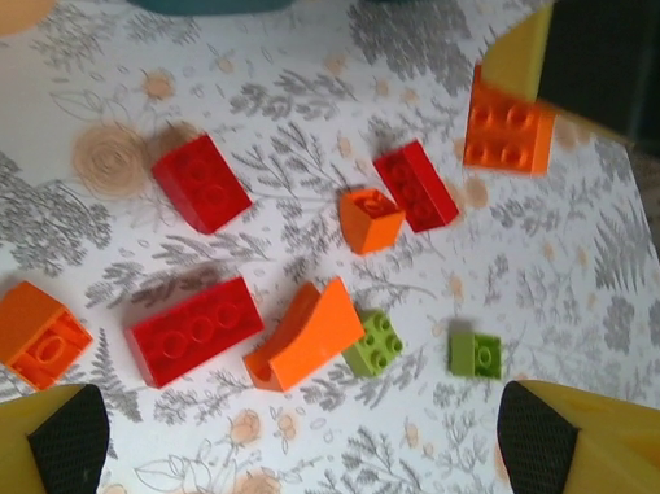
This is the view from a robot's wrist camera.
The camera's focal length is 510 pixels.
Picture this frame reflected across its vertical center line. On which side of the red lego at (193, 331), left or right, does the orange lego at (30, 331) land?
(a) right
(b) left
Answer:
a
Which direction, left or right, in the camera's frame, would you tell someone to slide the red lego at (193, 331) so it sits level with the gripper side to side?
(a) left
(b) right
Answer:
b
